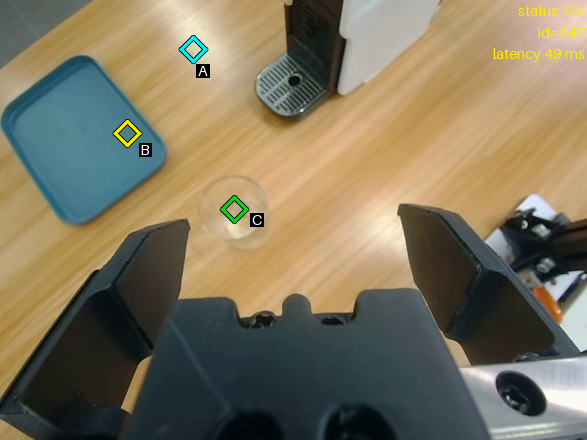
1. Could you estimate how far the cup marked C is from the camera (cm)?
Roughly 36.1 centimeters.
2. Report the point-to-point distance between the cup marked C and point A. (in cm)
Roughly 26.3 centimeters.
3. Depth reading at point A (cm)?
Roughly 40.9 centimeters.
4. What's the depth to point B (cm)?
Roughly 38.3 centimeters.
